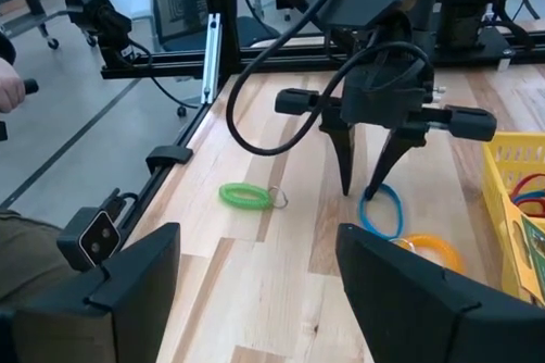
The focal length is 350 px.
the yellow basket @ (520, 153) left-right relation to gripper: right
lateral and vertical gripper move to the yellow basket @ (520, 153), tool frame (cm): 25.2 to the right / 3.5 down
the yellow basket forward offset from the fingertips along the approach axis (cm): 20.3
